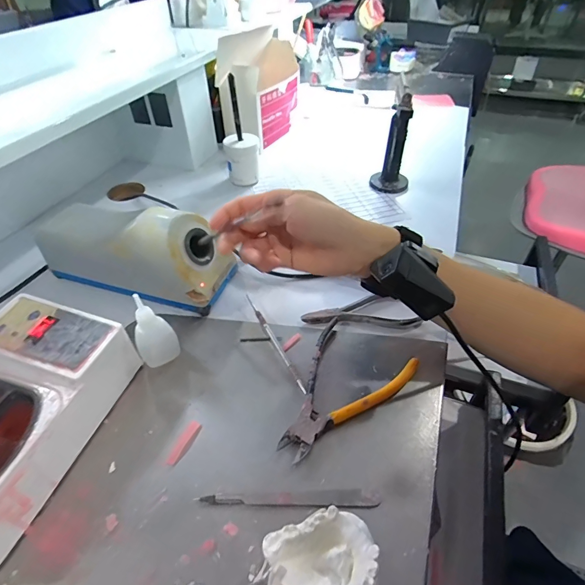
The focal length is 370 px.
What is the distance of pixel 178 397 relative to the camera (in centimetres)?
34.4

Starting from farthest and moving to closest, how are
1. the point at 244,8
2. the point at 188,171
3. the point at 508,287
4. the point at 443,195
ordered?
the point at 244,8 > the point at 188,171 > the point at 443,195 > the point at 508,287

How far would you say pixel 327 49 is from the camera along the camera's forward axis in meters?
1.004

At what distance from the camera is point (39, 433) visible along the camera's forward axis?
26.6cm

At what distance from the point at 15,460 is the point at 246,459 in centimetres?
15.7

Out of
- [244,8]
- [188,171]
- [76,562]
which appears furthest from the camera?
[244,8]

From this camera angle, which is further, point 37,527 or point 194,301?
point 194,301

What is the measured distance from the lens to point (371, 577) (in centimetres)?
21.3

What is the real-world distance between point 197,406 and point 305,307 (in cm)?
15.7

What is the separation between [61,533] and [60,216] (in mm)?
339

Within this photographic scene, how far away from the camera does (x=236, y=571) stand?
248 millimetres

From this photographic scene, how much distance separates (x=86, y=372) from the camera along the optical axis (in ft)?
0.978

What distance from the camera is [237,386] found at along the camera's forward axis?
0.349m

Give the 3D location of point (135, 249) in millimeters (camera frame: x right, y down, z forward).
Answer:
(-159, -43, 379)

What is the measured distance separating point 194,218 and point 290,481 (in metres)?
0.276

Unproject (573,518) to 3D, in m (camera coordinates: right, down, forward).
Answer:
(0.775, 0.622, 1.040)

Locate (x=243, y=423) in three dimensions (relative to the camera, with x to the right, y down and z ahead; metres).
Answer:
(-0.042, 0.112, 0.320)

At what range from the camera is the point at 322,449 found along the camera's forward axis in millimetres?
303

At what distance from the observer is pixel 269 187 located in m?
0.627

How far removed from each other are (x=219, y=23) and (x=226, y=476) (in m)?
0.864

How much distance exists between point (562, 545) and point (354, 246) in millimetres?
1248

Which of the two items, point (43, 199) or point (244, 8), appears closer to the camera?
point (43, 199)

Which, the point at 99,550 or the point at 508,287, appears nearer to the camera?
the point at 99,550
